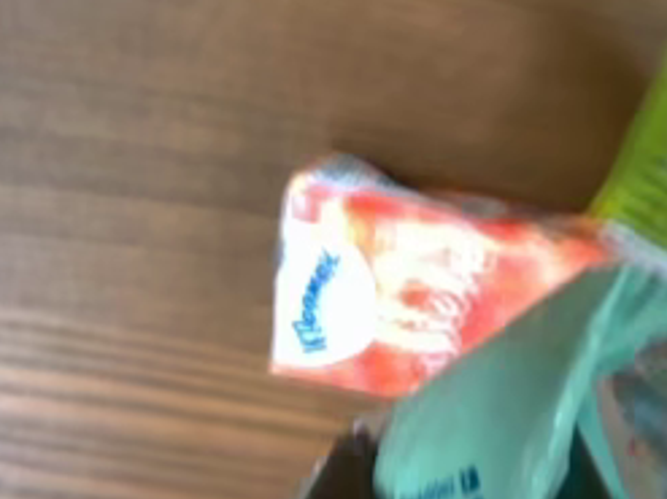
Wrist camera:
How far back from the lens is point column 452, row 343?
about 20.9 centimetres
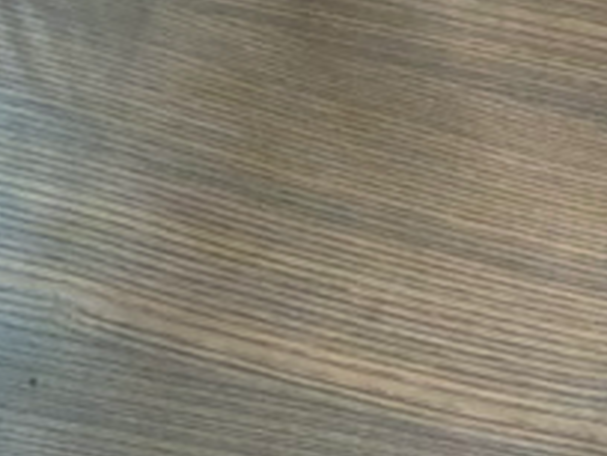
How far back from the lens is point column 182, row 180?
about 28.5 centimetres
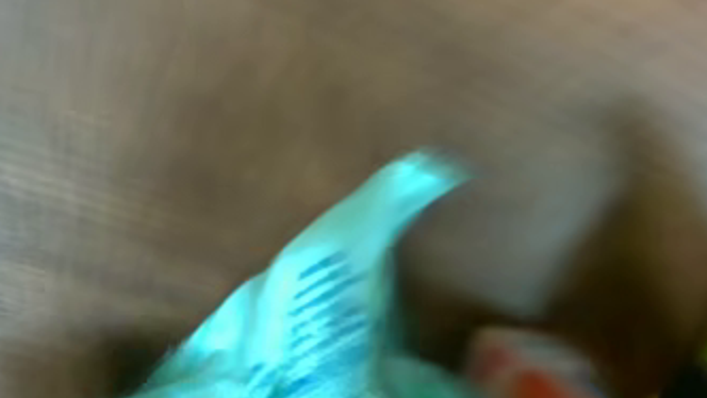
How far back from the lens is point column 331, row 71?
about 13.4 centimetres
